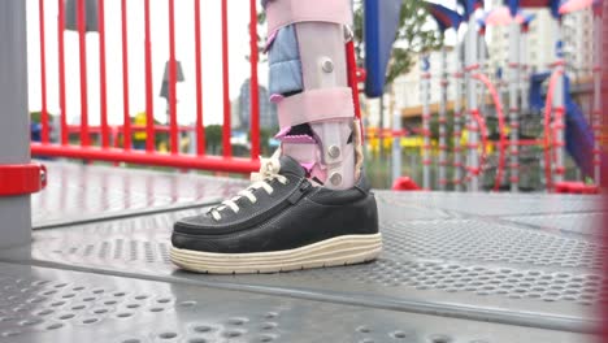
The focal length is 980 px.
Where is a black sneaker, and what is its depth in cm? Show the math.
Pixel: (279, 226)
Endpoints: (173, 242), (376, 213)
Size in the image = √((376 − 173)² + (242 − 213)²) = 205 px
Real size ≈ 20.1 cm
Depth = focal length × real size ÷ size in the image = 980 × 20.1 ÷ 205 = 96.1 cm
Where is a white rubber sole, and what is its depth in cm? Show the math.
Pixel: (285, 259)
Endpoints: (176, 264), (381, 248)
Size in the image = √((381 − 176)² + (264 − 248)²) = 206 px
Real size ≈ 20.2 cm
Depth = focal length × real size ÷ size in the image = 980 × 20.2 ÷ 206 = 96.1 cm
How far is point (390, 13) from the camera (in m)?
1.298
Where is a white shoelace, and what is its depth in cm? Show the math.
Pixel: (257, 183)
Endpoints: (215, 218), (279, 164)
Size in the image = √((279 − 215)² + (218 − 164)²) = 84 px
Real size ≈ 8.5 cm
Depth = focal length × real size ÷ size in the image = 980 × 8.5 ÷ 84 = 99.2 cm
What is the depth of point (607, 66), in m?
0.472
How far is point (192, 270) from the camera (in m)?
0.946
